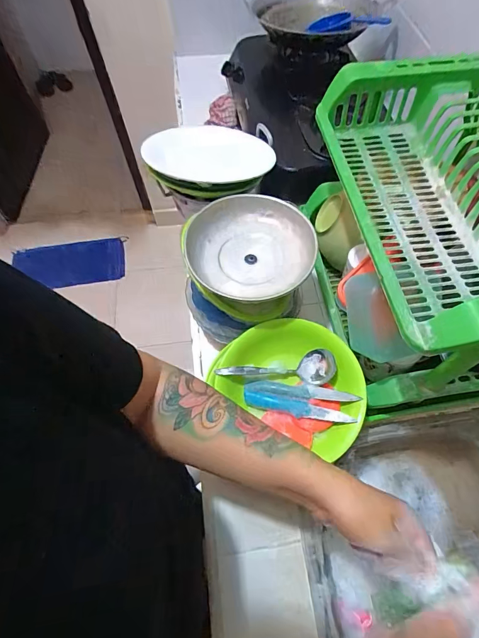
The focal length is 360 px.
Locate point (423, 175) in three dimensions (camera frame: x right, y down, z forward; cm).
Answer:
(30.1, -23.4, 55.2)

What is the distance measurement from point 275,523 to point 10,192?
1966 mm

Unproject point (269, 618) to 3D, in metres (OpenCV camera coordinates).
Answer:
(0.043, 0.403, 0.483)

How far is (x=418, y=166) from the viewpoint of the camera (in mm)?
561

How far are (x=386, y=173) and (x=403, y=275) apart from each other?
20.9 cm

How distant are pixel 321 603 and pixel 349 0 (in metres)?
1.44

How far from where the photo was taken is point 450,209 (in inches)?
20.29

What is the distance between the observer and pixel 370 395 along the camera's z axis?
55.9 cm

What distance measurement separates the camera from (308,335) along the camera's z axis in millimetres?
567

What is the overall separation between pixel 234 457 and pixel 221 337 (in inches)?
10.14

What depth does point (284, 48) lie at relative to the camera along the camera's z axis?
3.051 ft

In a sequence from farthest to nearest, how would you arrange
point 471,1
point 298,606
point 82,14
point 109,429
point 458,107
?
point 82,14
point 471,1
point 458,107
point 298,606
point 109,429

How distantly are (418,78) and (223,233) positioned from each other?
403 millimetres

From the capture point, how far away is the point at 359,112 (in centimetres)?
57.7

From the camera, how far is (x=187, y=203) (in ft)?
2.33

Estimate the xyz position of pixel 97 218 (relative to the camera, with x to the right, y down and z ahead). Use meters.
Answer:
(-0.759, -0.549, 1.988)

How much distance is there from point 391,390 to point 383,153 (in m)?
0.40

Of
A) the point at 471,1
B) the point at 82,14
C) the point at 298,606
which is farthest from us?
the point at 82,14

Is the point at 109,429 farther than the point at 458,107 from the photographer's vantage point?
No

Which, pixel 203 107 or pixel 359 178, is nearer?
pixel 359 178

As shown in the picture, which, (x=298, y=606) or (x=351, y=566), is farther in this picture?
(x=351, y=566)

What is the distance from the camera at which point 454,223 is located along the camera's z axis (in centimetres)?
50.5

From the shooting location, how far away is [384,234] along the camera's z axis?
0.49m
